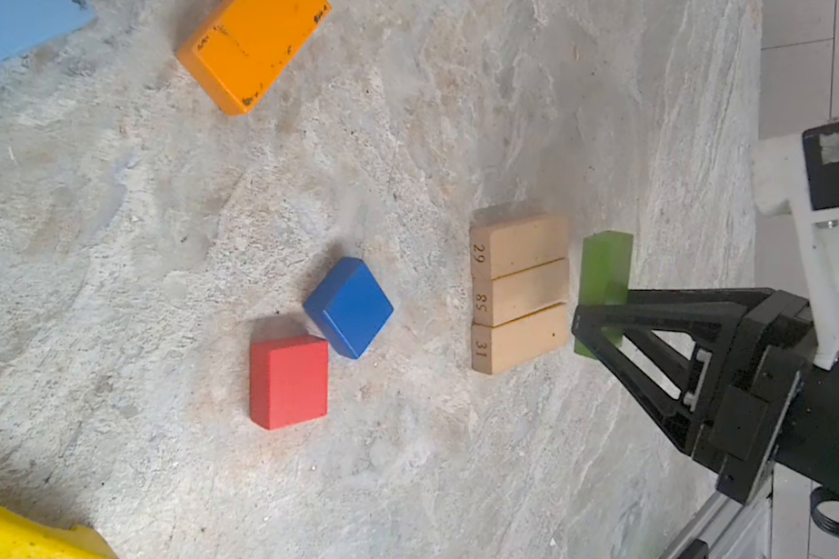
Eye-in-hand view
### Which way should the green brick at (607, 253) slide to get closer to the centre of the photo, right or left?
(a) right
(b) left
(b)

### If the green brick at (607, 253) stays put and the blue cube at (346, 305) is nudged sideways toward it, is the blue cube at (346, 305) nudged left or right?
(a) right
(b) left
(a)

